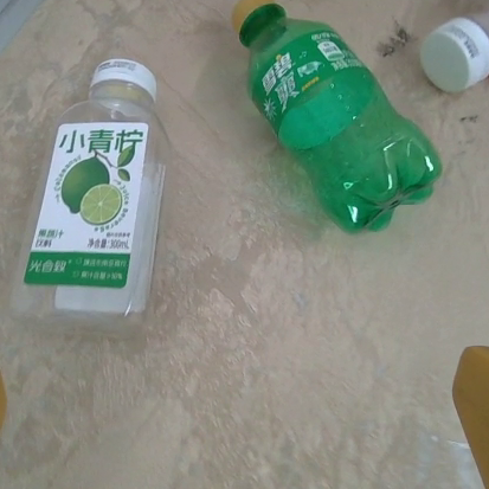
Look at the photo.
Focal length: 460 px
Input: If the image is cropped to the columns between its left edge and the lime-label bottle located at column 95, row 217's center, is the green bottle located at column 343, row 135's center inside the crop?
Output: no
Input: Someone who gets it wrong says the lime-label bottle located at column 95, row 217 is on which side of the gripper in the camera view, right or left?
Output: right
